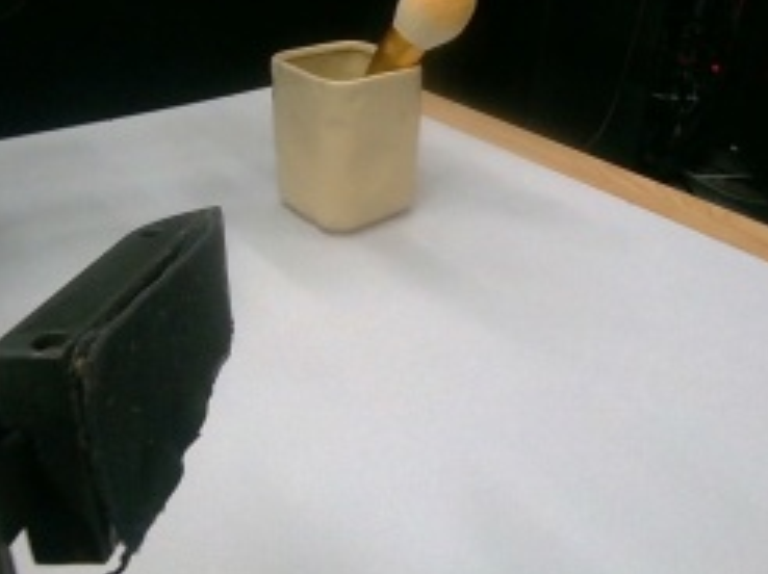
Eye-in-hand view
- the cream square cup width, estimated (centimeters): 9.4
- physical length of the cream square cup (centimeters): 13.6
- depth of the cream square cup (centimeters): 41.1
